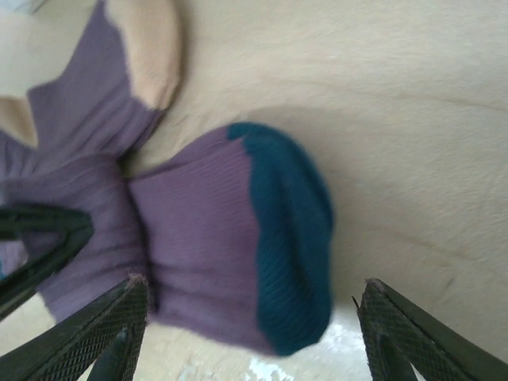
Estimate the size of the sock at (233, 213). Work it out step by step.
Actual size: about 8.4 cm
Edges: (219, 128), (256, 350)
Size in pixels = sqrt((256 - 219)^2 + (350 - 128)^2) = 225 px
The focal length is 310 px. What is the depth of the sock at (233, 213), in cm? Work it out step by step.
Depth = focal length * actual size / size in pixels = 310 * 8.4 / 225 = 11.6 cm
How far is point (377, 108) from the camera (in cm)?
10.6
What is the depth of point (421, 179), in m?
0.098
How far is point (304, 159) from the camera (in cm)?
10.6
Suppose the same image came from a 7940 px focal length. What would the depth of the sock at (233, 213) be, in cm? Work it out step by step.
Depth = focal length * actual size / size in pixels = 7940 * 8.4 / 225 = 296.4 cm
